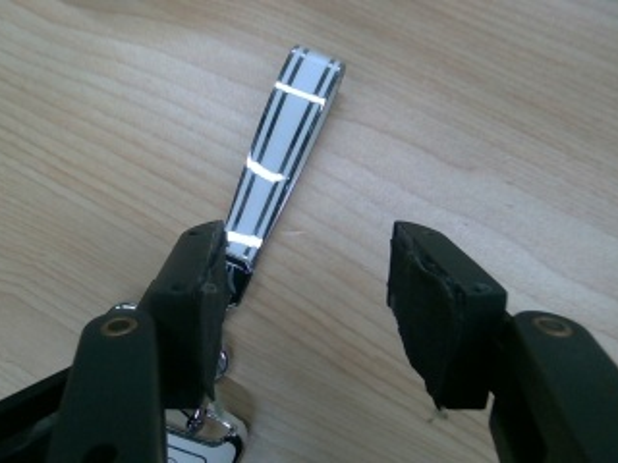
| camera range to the surface at (472,251) | 14.8 cm |
| camera range to the surface at (138,249) | 14.8 cm |
| camera range to the surface at (555,284) | 14.7 cm |
| camera range to the surface at (421,112) | 15.1 cm |
| camera range to the surface at (199,201) | 14.9 cm |
| camera range to the surface at (252,338) | 14.6 cm |
| Distance (the surface at (199,201), the surface at (138,249)) | 2.9 cm |
